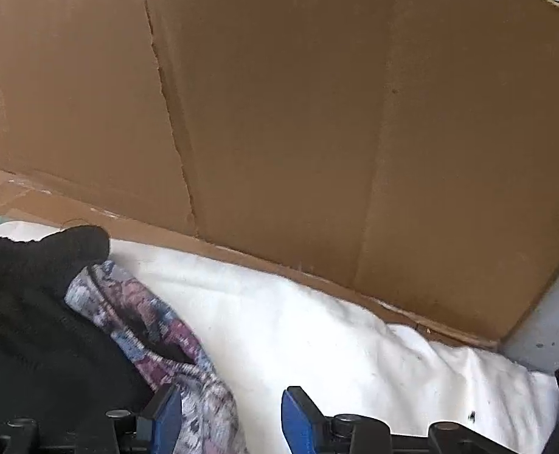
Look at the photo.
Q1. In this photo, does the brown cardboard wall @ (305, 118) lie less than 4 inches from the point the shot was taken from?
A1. nope

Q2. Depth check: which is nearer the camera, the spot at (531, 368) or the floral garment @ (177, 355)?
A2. floral garment @ (177, 355)

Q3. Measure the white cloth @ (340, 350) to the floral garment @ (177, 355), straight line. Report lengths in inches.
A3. 3.4

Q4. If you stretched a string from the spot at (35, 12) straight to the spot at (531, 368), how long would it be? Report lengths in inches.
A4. 16.9

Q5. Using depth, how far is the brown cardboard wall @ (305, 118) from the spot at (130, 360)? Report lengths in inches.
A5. 5.8

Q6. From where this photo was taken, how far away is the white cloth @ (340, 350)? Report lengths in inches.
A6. 9.3

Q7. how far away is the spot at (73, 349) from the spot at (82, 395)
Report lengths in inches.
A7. 1.2

